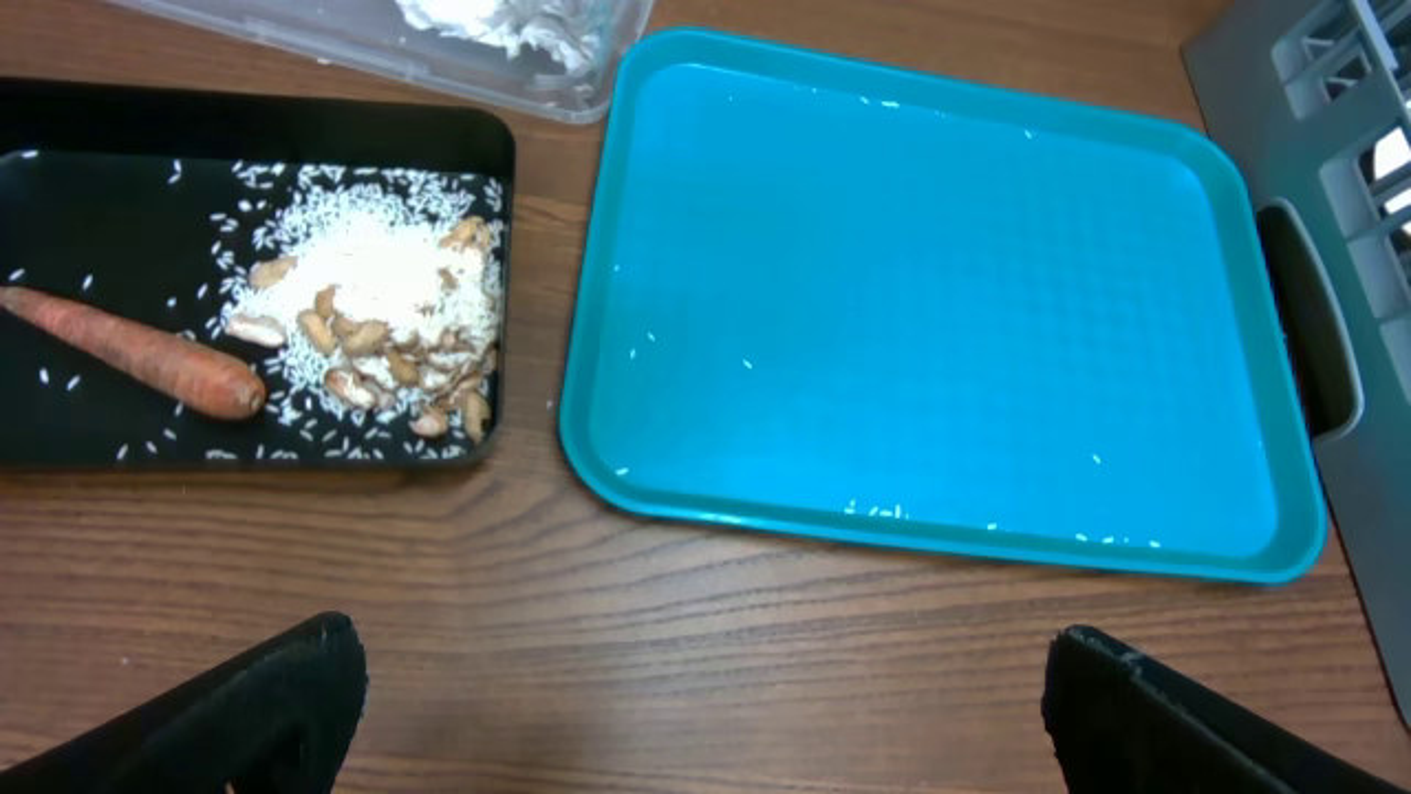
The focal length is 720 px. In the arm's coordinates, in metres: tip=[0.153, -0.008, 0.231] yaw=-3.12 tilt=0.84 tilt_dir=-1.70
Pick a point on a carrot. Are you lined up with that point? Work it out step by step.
Carrot: pixel (188, 371)
Spot straight below the gripper: (610, 671)
Error right in the image: about -0.187 m
Error up in the image: about 0.117 m
Image right, in the arm's axes = (cos(yaw), sin(yaw)) = (cos(-3.12), sin(-3.12)) = (-1.000, -0.022)
Image up, in the arm's axes = (-sin(yaw), cos(yaw)) = (0.022, -1.000)
Move = error right * image right + error up * image up = -0.187 * (-1.000, -0.022) + 0.117 * (0.022, -1.000) = (0.190, -0.113) m
Goal = tip + move = (0.153, -0.008) + (0.190, -0.113) = (0.343, -0.121) m
Length of the move = sqrt(0.190^2 + (-0.113)^2) = 0.221 m
Lined up (within 0.02 m)? 0.221 >= 0.02, so no
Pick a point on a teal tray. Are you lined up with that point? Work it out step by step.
Teal tray: pixel (929, 351)
Spot straight below the gripper: (610, 671)
Error right in the image: about 0.166 m
Error up in the image: about 0.167 m
Image right, in the arm's axes = (cos(yaw), sin(yaw)) = (cos(-3.12), sin(-3.12)) = (-1.000, -0.022)
Image up, in the arm's axes = (-sin(yaw), cos(yaw)) = (0.022, -1.000)
Move = error right * image right + error up * image up = 0.166 * (-1.000, -0.022) + 0.167 * (0.022, -1.000) = (-0.162, -0.171) m
Goal = tip + move = (0.153, -0.008) + (-0.162, -0.171) = (-0.009, -0.179) m
Length of the move = sqrt((-0.162)^2 + (-0.171)^2) = 0.236 m
Lined up (within 0.02 m)? 0.236 >= 0.02, so no
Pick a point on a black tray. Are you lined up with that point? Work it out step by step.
Black tray: pixel (95, 221)
Spot straight below the gripper: (610, 671)
Error right in the image: about -0.264 m
Error up in the image: about 0.204 m
Image right, in the arm's axes = (cos(yaw), sin(yaw)) = (cos(-3.12), sin(-3.12)) = (-1.000, -0.022)
Image up, in the arm's axes = (-sin(yaw), cos(yaw)) = (0.022, -1.000)
Move = error right * image right + error up * image up = -0.264 * (-1.000, -0.022) + 0.204 * (0.022, -1.000) = (0.268, -0.198) m
Goal = tip + move = (0.153, -0.008) + (0.268, -0.198) = (0.421, -0.206) m
Length of the move = sqrt(0.268^2 + (-0.198)^2) = 0.333 m
Lined up (within 0.02 m)? 0.333 >= 0.02, so no
